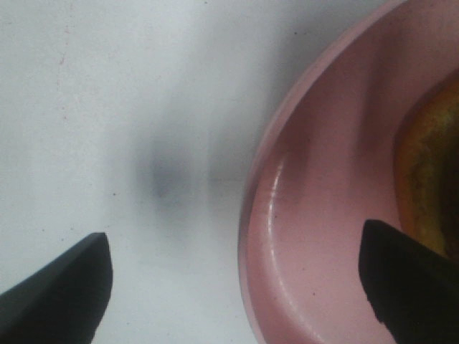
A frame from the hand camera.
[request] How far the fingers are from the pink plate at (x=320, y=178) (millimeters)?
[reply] 58 millimeters
